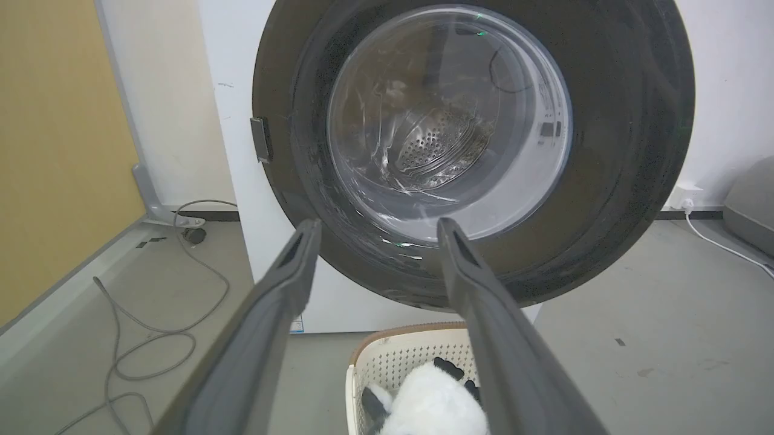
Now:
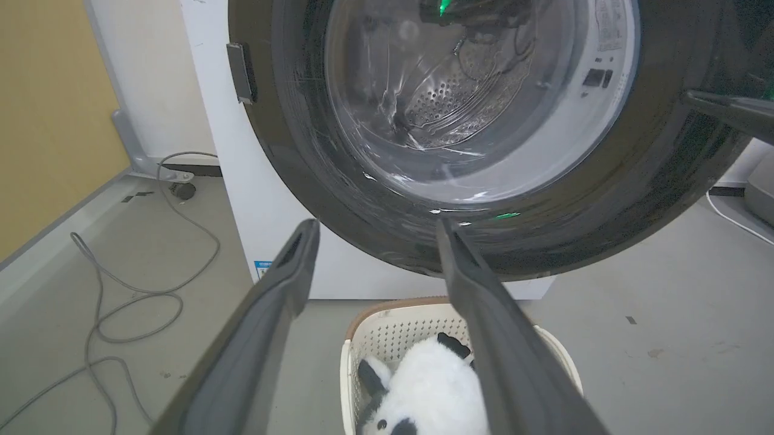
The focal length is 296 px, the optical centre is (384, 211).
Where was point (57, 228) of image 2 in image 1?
[80, 272]
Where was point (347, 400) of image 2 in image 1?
[353, 420]
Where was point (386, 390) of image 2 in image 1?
[387, 413]
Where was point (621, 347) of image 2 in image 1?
[611, 367]
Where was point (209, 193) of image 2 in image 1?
[219, 237]
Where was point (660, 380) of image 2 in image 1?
[650, 398]
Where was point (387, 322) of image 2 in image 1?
[388, 349]
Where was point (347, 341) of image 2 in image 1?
[351, 366]
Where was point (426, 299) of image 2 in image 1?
[422, 326]
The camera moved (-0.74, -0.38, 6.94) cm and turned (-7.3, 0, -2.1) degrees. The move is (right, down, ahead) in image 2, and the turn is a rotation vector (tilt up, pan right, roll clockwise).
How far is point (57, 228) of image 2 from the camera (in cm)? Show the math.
In image 1: (80, 272)
Lens distortion: too large to triangulate
Estimated depth ≈ 67.5 cm
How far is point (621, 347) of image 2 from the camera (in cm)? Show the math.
In image 1: (611, 367)
Lens distortion: too large to triangulate
Estimated depth ≈ 58.7 cm
